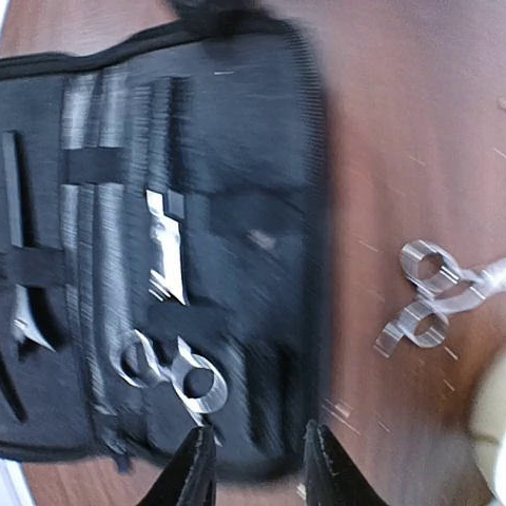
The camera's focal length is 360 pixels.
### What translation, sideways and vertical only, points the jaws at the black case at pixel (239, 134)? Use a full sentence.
The end effector points straight at the black case at pixel (239, 134) after shifting 0.4 inches left and 2.8 inches up.

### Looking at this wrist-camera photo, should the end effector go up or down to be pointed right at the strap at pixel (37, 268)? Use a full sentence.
As shown by the wrist cam, the gripper reaches the strap at pixel (37, 268) in aim by moving up.

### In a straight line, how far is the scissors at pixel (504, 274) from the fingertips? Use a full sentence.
The scissors at pixel (504, 274) lie roughly 7.6 inches from the fingertips.

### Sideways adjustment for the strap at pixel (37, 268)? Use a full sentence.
The left/right gap between the gripper fingers and the strap at pixel (37, 268) measures 4.2 inches left.

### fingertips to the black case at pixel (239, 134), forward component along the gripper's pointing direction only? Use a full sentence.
Only counting the approach direction, the black case at pixel (239, 134) is forward of the fingertip plane by 4.3 inches.

